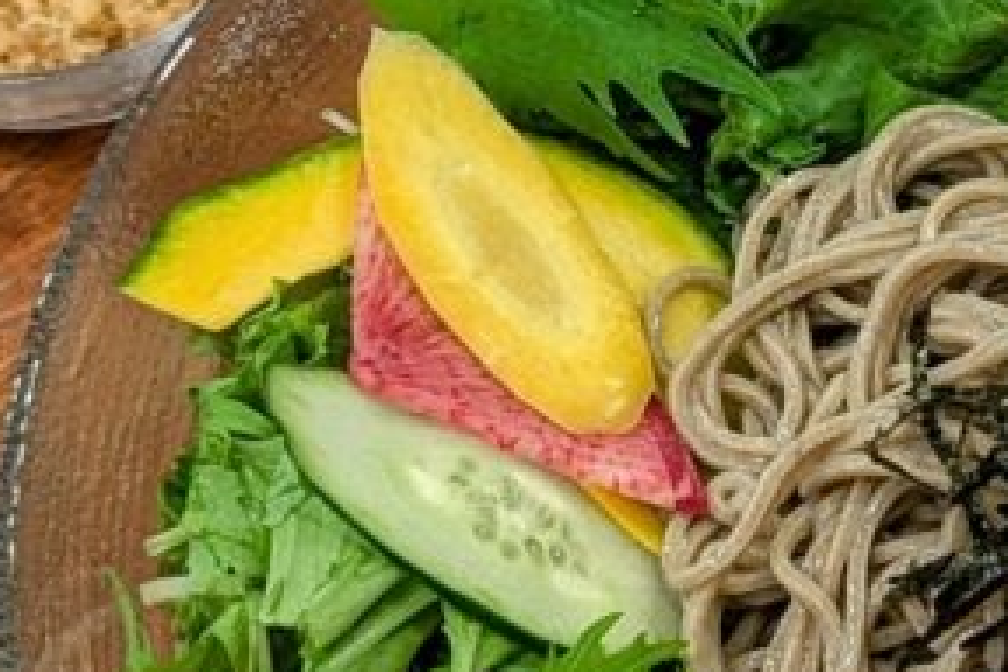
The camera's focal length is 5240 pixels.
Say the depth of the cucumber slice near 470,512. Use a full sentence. Relative to the camera, the cucumber slice near 470,512 sits at a depth of 25.5 in.
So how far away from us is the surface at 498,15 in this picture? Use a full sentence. The surface at 498,15 has a depth from the camera of 26.6 in.
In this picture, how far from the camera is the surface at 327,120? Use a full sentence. Seen from the camera, the surface at 327,120 lies at a depth of 27.0 in.
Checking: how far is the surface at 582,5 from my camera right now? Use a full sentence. The surface at 582,5 lies at roughly 26.7 in from the camera.
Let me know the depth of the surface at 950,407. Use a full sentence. Judging by eye, the surface at 950,407 is 25.9 in from the camera.
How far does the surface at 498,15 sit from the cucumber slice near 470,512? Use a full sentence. The cucumber slice near 470,512 and the surface at 498,15 are 2.6 in apart.
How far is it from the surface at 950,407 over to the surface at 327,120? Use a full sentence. The distance of the surface at 950,407 from the surface at 327,120 is about 3.6 in.
